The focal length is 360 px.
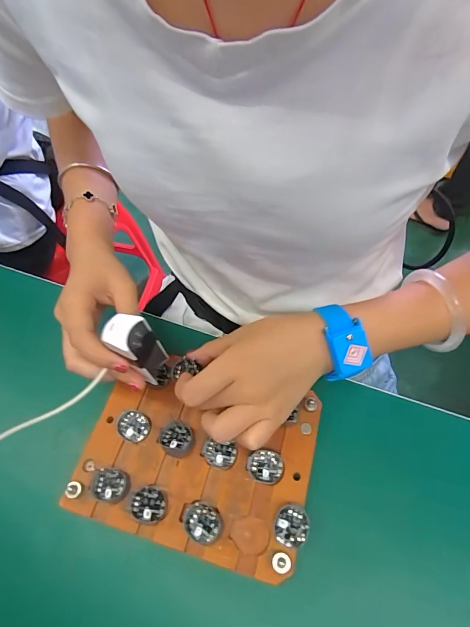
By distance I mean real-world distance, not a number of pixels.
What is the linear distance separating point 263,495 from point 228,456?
41 millimetres

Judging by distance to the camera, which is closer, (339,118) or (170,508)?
(339,118)

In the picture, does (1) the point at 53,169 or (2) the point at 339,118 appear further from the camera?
(1) the point at 53,169

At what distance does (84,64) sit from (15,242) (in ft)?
1.79

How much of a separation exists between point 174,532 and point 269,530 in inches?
2.89

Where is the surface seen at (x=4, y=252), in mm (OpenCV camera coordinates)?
(-414, -110, 649)

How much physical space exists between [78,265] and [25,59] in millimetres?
150

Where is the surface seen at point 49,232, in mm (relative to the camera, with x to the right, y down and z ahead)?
(-359, -156, 700)

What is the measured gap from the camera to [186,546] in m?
0.28

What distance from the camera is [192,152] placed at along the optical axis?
202 millimetres

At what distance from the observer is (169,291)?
1.428ft

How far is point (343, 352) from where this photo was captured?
0.847ft

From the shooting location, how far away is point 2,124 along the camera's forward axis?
58.5 cm

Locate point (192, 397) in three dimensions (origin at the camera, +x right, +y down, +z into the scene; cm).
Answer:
(-3.0, 5.9, 25.4)

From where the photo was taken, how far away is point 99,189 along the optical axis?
14.63 inches

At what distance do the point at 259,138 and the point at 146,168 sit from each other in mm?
75

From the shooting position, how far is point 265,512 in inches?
11.23

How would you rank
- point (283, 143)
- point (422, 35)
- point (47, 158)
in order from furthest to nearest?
1. point (47, 158)
2. point (283, 143)
3. point (422, 35)

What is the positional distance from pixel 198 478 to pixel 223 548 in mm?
54

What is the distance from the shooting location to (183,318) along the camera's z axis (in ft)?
1.35

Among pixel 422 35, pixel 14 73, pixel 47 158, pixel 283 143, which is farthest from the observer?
pixel 47 158

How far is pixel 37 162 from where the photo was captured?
0.67 metres
